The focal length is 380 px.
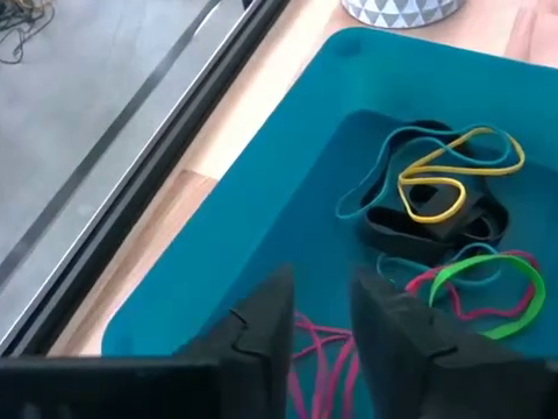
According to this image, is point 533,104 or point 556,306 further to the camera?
point 533,104

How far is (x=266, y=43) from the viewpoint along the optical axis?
36.9 cm

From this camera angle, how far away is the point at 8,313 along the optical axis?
134.0 centimetres

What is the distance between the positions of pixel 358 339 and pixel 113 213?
0.803 ft

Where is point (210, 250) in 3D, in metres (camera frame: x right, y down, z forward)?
(-0.041, 0.025, 0.226)

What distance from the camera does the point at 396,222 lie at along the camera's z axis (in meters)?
0.216

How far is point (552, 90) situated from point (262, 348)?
23.8 centimetres

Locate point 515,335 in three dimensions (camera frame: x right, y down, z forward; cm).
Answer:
(12.7, 6.8, 19.8)

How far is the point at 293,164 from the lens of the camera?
0.271 metres

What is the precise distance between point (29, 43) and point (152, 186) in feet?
8.169

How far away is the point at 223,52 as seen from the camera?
0.355 m

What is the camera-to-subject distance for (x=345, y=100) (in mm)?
293

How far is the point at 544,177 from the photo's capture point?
24.0 cm

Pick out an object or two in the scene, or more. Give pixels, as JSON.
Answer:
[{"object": "pink band", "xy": [322, 355]}]

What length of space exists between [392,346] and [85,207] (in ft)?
5.352

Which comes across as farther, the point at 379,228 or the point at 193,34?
the point at 193,34

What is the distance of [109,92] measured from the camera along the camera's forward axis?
1.821m

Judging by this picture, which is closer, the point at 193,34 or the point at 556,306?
the point at 556,306
